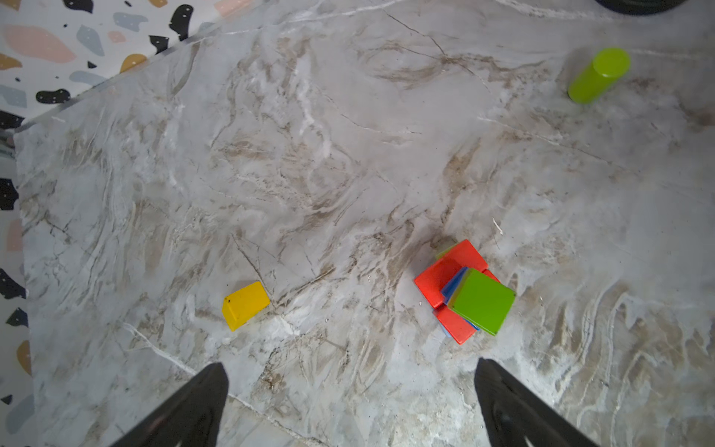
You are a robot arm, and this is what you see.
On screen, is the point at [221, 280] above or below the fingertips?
above
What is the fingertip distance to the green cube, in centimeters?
~10.5 centimetres
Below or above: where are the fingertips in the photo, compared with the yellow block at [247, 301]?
below
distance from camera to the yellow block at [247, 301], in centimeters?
~28.2 centimetres
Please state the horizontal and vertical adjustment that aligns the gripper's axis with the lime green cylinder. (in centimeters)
right by 24.1 centimetres; up by 11.5 centimetres
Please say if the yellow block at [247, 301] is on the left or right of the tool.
left
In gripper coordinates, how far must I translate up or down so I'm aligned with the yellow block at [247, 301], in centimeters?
down by 10.1 centimetres
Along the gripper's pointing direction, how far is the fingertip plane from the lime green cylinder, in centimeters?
~21.0 centimetres
